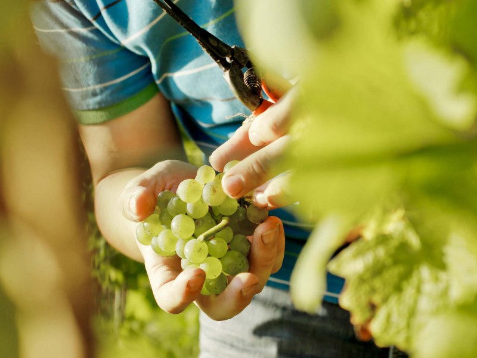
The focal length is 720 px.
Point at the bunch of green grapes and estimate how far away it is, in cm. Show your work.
Position in the image: (204, 228)
Edges: (157, 199), (247, 253)
Apparent size = sqrt((247 - 157)^2 + (253 - 199)^2) = 105 px
Actual size: about 7.8 cm
Depth = focal length * actual size / apparent size = 720 * 7.8 / 105 = 53.5 cm
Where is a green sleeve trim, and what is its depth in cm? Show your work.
Position in the image: (116, 107)
Edges: (77, 121), (159, 91)
Apparent size = sqrt((159 - 77)^2 + (121 - 91)^2) = 87 px
Actual size: about 9.3 cm
Depth = focal length * actual size / apparent size = 720 * 9.3 / 87 = 77.0 cm
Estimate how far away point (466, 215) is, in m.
0.261
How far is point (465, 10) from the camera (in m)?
0.250
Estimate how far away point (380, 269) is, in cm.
29.1
